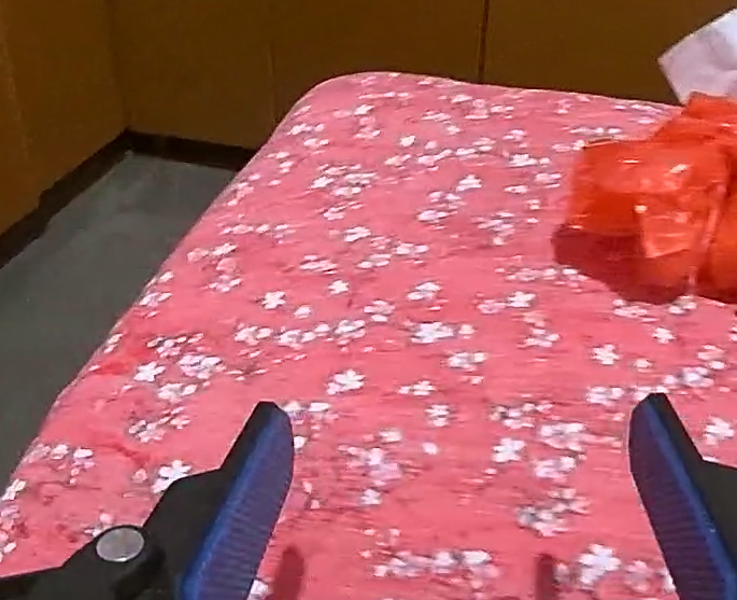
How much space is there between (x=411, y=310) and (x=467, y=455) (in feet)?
0.23

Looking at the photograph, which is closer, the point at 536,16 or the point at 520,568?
the point at 520,568

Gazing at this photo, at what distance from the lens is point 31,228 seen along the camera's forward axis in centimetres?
117.3

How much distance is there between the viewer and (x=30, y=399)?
0.90 meters

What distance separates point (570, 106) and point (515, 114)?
41mm

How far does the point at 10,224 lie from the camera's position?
3.622 feet

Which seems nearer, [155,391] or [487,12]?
[155,391]

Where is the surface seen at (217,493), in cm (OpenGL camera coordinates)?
(-2.2, -2.8, -9.3)

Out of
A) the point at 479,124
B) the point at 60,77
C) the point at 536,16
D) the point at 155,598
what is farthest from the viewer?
the point at 60,77

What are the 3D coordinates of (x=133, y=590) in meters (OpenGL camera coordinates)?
(-0.030, -0.036, -0.073)

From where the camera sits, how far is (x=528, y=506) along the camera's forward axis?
18.8cm

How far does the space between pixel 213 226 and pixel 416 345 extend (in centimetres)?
12.2

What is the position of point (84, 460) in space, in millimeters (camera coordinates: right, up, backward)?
(-96, -54, -204)

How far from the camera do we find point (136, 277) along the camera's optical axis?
1.10 m

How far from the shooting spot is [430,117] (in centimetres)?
37.4

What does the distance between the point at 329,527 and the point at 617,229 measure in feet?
0.51

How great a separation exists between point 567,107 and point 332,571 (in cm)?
31.6

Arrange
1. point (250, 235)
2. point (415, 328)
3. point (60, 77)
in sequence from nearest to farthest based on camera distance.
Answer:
1. point (415, 328)
2. point (250, 235)
3. point (60, 77)

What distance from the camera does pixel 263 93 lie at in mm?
1151

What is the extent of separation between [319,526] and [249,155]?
46.41 inches

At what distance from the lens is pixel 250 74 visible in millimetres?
1138

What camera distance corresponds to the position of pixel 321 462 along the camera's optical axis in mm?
205

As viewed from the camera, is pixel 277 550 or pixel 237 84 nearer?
pixel 277 550
